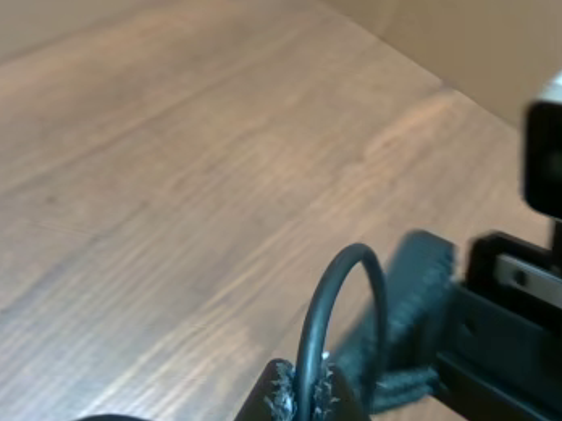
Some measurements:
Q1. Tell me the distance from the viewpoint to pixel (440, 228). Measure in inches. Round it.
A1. 25 inches or so.

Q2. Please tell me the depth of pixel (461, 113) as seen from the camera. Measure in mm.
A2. 779 millimeters from the camera.

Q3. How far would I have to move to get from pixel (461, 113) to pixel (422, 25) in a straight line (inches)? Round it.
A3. Close to 6 inches.

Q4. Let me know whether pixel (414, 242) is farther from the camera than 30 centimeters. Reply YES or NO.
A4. NO

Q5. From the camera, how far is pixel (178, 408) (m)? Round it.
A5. 0.44 meters from the camera.

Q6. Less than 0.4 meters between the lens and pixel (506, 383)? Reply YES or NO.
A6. YES

